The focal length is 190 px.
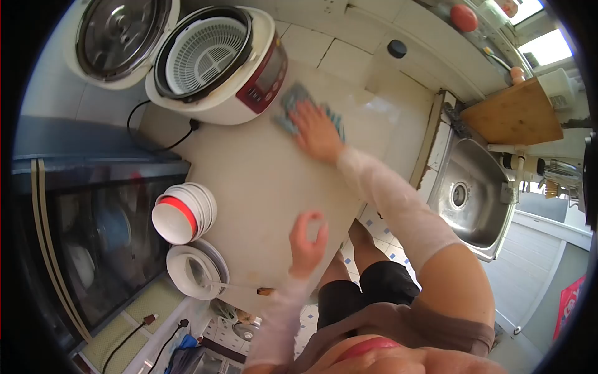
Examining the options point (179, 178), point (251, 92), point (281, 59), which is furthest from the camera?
point (179, 178)

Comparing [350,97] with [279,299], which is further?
[350,97]

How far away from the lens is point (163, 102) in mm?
278

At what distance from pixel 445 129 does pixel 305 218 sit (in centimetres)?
47.0

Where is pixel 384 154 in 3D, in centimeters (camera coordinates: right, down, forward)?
(21.5, -8.5, 49.1)

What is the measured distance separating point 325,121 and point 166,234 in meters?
0.48

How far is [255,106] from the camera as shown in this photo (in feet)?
1.19

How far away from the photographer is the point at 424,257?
0.706ft

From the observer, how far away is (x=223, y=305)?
89.4 centimetres

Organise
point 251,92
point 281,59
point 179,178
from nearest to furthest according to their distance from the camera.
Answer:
point 251,92 → point 281,59 → point 179,178

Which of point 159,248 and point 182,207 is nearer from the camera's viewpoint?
point 182,207

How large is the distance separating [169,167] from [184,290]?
15.19 inches

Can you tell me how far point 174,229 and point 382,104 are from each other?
2.031ft

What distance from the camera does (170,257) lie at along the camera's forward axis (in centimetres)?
45.7

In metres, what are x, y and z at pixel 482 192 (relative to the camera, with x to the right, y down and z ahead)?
(0.804, 0.033, 0.596)

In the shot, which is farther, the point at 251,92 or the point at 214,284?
the point at 214,284

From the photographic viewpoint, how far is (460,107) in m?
0.43

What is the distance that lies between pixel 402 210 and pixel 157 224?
55.3cm

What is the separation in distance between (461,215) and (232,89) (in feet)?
2.91

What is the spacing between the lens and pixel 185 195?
0.37 meters

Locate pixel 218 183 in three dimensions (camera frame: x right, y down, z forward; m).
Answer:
(-0.245, -0.005, 0.497)

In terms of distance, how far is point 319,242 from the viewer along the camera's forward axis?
34.9cm

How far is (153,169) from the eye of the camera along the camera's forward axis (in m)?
0.31
